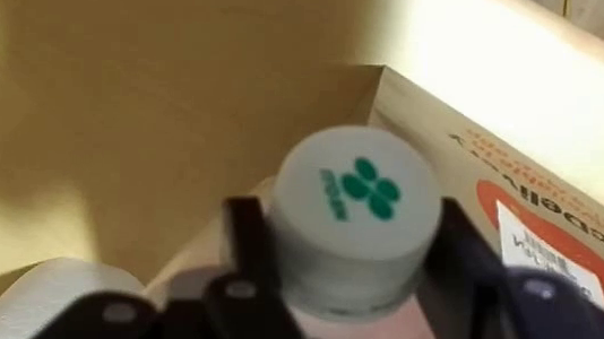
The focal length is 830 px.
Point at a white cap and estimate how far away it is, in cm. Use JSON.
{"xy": [355, 190], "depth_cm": 15.3}
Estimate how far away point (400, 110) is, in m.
0.588
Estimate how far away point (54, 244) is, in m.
0.794
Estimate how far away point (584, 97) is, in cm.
66.5
